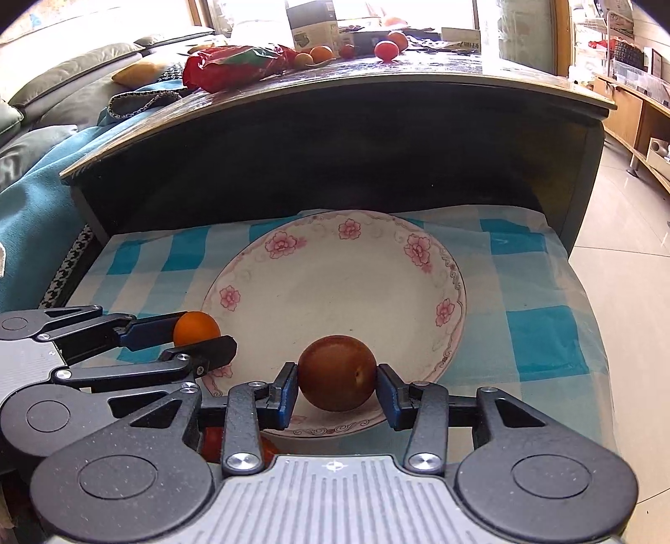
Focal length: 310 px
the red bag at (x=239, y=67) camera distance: 24.4 centimetres
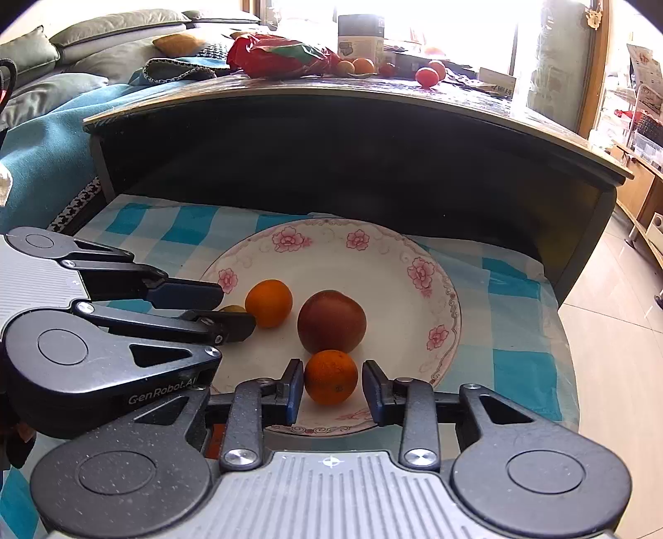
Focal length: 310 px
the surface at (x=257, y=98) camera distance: 21.8 centimetres
